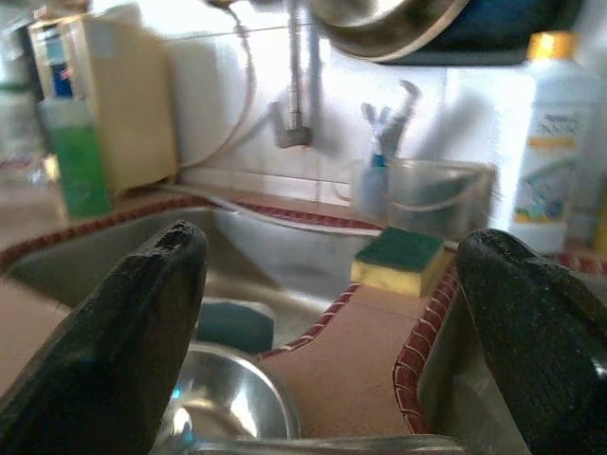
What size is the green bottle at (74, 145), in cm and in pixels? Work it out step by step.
Physical size ~ 16.5 cm
Endpoints: (63, 99), (92, 215)
Size in pixels = sqrt((92 - 63)**2 + (215 - 99)**2) = 120 px
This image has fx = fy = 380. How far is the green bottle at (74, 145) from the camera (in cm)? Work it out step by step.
Depth = focal length * physical size / size in pixels = 380 * 16.5 / 120 = 52.2 cm
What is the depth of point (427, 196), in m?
0.429
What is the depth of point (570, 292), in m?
0.068
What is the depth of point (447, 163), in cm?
48.8
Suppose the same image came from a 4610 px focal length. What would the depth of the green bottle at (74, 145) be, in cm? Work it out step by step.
Depth = focal length * physical size / size in pixels = 4610 * 16.5 / 120 = 633.9 cm
